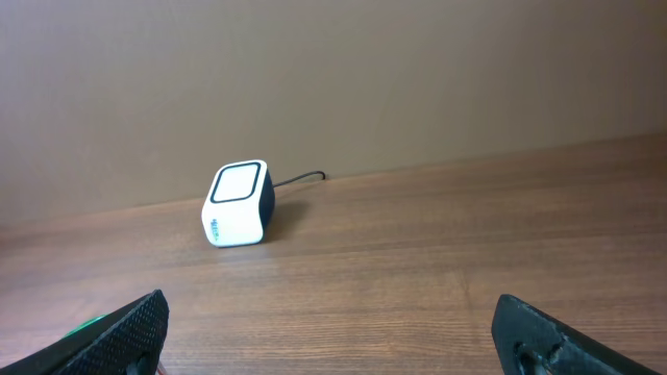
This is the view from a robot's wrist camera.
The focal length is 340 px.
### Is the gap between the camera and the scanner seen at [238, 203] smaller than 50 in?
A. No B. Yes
B.

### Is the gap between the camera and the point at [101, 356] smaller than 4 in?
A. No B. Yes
B.

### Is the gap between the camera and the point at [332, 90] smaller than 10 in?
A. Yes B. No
B.

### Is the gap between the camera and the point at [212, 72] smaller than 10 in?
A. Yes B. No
B.

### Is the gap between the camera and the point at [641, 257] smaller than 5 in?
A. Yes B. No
B.

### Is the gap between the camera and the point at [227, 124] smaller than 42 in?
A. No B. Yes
B.

